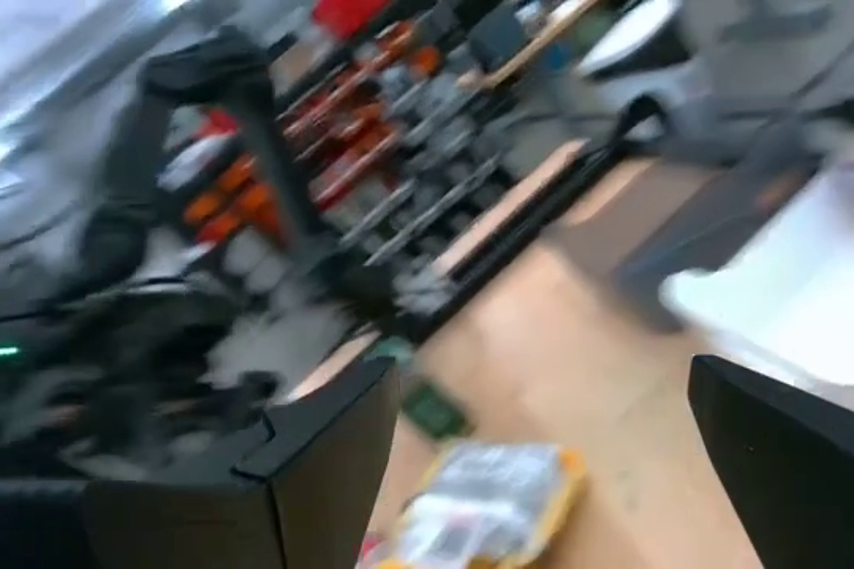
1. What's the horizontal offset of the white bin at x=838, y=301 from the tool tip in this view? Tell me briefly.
8.2 inches right, more or less.
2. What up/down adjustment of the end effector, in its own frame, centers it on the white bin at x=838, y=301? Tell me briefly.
It's 2.5 inches down in the gripper's frame.
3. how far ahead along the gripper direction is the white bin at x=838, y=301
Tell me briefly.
Still 8.0 inches.
